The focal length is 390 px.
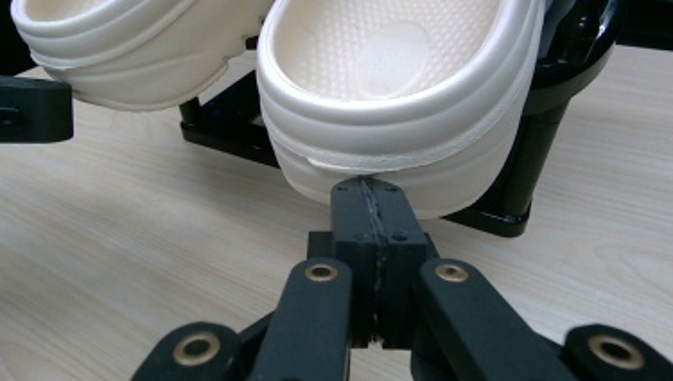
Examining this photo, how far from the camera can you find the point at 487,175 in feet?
0.449

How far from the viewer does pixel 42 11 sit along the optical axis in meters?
0.167

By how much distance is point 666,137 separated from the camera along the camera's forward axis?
31.0 centimetres

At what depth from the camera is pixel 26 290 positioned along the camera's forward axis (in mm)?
215

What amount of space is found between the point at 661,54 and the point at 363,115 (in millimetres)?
494

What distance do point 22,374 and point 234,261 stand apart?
0.109 metres

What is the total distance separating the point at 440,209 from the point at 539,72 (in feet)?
0.268

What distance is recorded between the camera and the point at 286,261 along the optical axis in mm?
227

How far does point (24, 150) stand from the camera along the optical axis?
31.9cm

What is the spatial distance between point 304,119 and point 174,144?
249mm

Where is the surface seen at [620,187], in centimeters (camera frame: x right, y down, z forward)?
(19.3, -0.2, 26.8)

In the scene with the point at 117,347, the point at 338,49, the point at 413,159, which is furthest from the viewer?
the point at 117,347

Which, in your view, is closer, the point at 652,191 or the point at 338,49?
the point at 338,49

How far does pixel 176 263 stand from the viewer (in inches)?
8.97

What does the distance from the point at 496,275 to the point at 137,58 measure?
0.207m

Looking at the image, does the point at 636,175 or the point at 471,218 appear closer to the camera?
the point at 471,218

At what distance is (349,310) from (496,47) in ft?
0.238

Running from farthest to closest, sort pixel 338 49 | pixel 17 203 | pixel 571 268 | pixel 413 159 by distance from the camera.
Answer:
pixel 17 203 > pixel 571 268 > pixel 338 49 > pixel 413 159

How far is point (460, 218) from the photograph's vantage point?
24.3cm

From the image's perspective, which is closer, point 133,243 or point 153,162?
point 133,243

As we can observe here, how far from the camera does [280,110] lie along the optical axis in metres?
0.111

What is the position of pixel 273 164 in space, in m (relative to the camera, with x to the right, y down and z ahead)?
(-0.047, -0.019, 0.291)

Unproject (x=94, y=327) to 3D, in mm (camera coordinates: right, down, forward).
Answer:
(-124, 70, 197)
